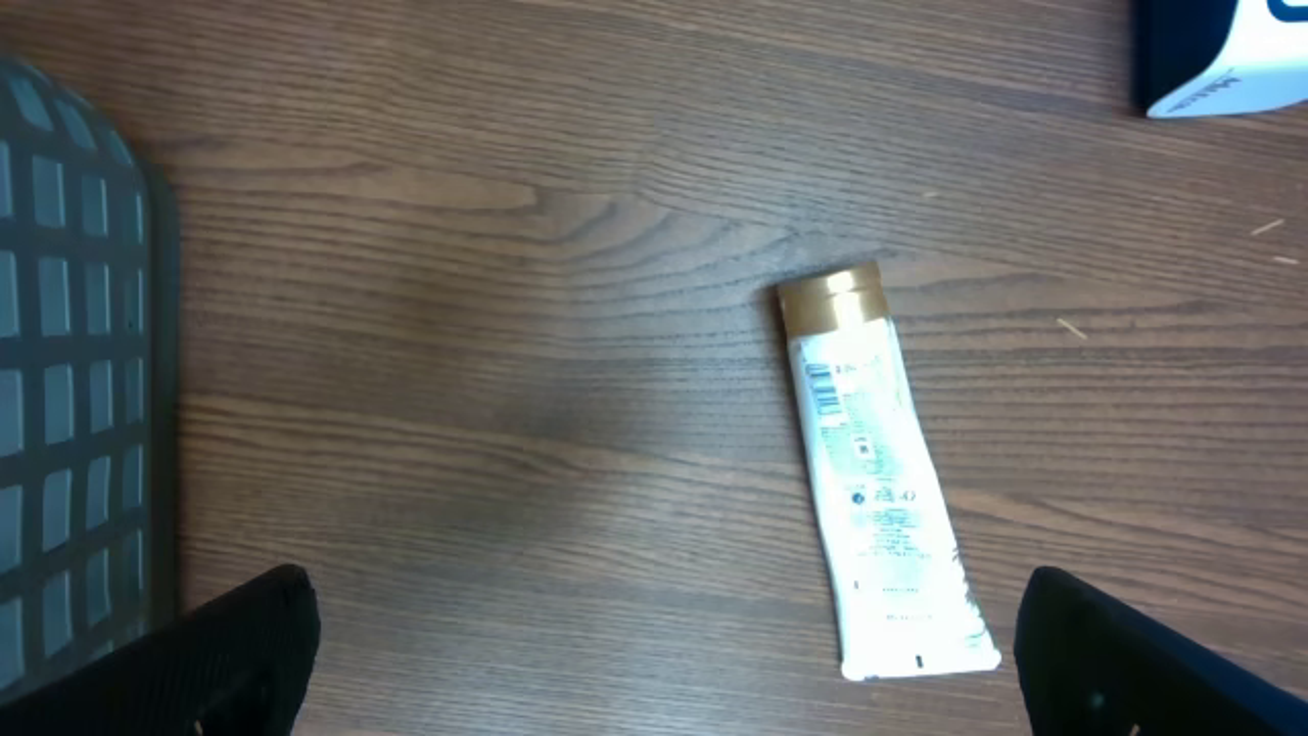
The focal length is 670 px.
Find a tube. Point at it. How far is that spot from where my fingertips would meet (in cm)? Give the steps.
Where the fingertips would meet: pixel (651, 605), depth ≈ 9.5 cm
Tube: pixel (910, 622), depth ≈ 31.8 cm
Forward = object depth − fingertip depth = 31.8 − 9.5 = 22.3 cm
Right of the fingertips ≈ 12.2 cm
Down from the fingertips ≈ 8.7 cm
Distance = √(forward² + right² + down²) = √(22.3² + 12.2² + 8.7²) = 26.9 cm
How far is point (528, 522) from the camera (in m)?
0.336
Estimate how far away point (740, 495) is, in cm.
34.4
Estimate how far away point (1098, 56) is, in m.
0.345
